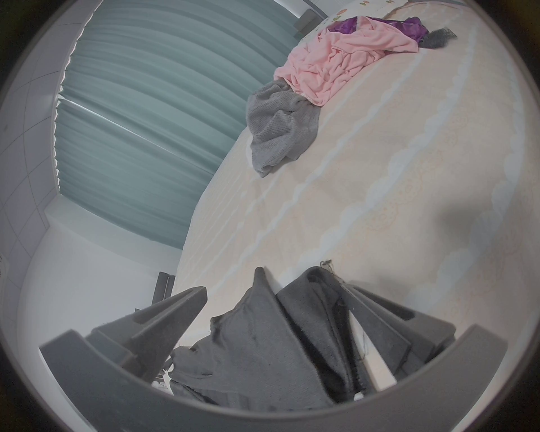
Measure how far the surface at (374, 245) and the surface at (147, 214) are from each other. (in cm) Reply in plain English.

The Euclidean distance from the surface at (374, 245) to the surface at (147, 214) measures 250.2 cm.

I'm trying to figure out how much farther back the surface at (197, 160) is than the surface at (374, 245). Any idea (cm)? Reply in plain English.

The front-to-back separation from the surface at (374, 245) back to the surface at (197, 160) is 131.3 cm.

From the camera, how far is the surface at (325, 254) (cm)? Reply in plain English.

The depth of the surface at (325, 254) is 11.7 cm.

